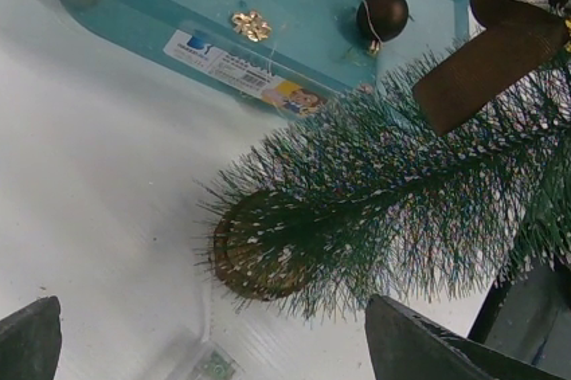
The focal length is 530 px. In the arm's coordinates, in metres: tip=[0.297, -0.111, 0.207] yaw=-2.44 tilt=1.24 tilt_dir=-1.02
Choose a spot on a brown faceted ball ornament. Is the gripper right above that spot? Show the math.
Brown faceted ball ornament: pixel (382, 14)
Where the gripper would land: (89, 370)
Gap right in the picture ≈ 0.236 m
Gap up in the picture ≈ 0.324 m
Picture right, in the arm's axes = (cos(yaw), sin(yaw)) = (cos(-2.44), sin(-2.44)) = (-0.764, -0.645)
Picture up, in the arm's axes = (-sin(yaw), cos(yaw)) = (0.645, -0.764)
Move = gap right × picture right + gap up × picture up = 0.236 × (-0.764, -0.645) + 0.324 × (0.645, -0.764) = (0.029, -0.400) m
Goal = tip + move = (0.297, -0.111) + (0.029, -0.400) = (0.326, -0.511) m
Length of the move = √(0.029² + (-0.400)²) = 0.401 m
Lined up (within 0.02 m)? 0.401 ≥ 0.02, so no
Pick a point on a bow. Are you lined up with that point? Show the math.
Bow: pixel (523, 36)
Where the gripper would land: (89, 370)
Gap right in the picture ≈ 0.084 m
Gap up in the picture ≈ 0.082 m
Picture right, in the arm's axes = (cos(yaw), sin(yaw)) = (cos(-2.44), sin(-2.44)) = (-0.764, -0.645)
Picture up, in the arm's axes = (-sin(yaw), cos(yaw)) = (0.645, -0.764)
Move = gap right × picture right + gap up × picture up = 0.084 × (-0.764, -0.645) + 0.082 × (0.645, -0.764) = (-0.011, -0.117) m
Goal = tip + move = (0.297, -0.111) + (-0.011, -0.117) = (0.286, -0.228) m
Length of the move = √((-0.011)² + (-0.117)²) = 0.118 m
Lined up (within 0.02 m)? 0.118 ≥ 0.02, so no
